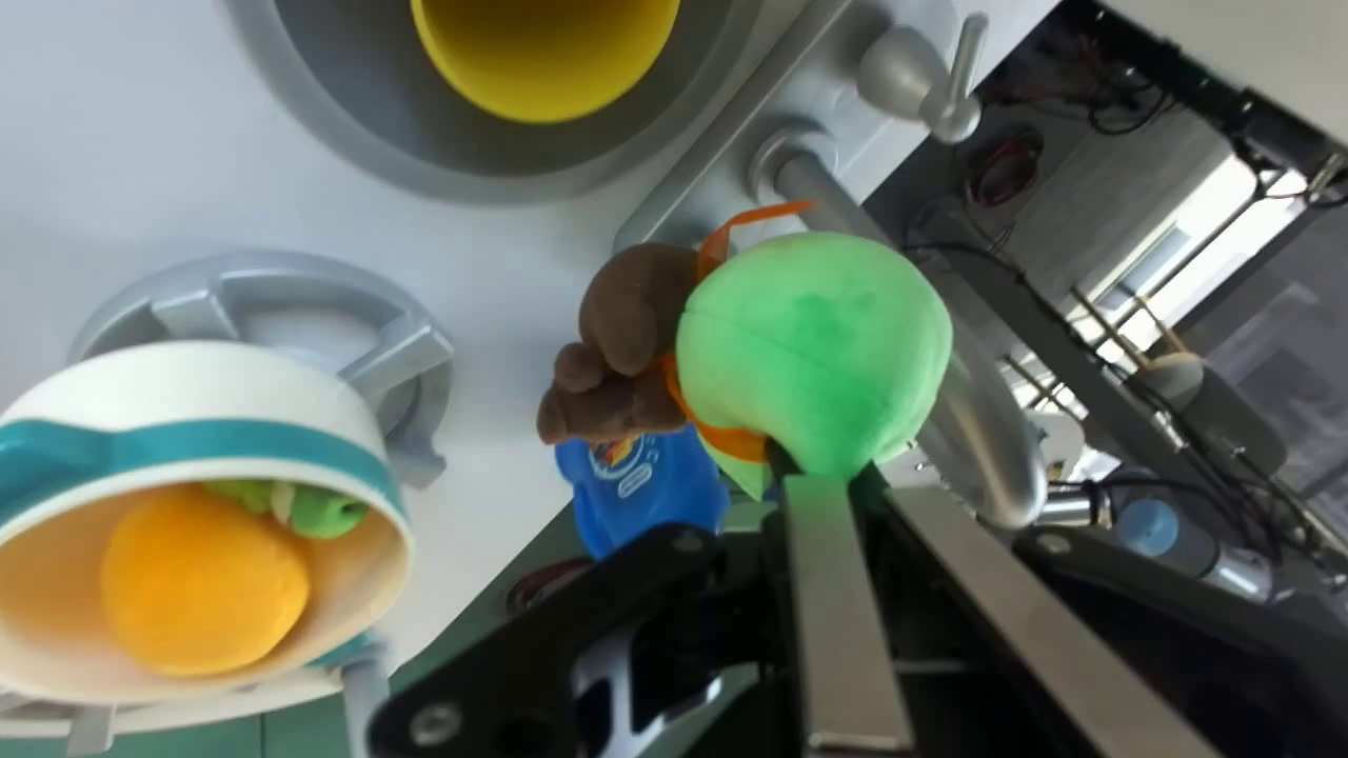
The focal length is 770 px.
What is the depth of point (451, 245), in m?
0.286
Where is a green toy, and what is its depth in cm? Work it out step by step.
Location: (320, 512)
Opposite edges: (210, 481), (355, 525)
Span in pixels = √((355 - 210)² + (525 - 481)²) = 152 px
Real span ≈ 4.8 cm
Depth = focal length · real span / span in pixels = 770 · 4.8 / 152 = 24.3 cm
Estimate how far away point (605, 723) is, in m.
0.093
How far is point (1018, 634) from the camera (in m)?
0.092
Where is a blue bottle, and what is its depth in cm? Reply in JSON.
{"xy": [643, 480], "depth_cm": 32.4}
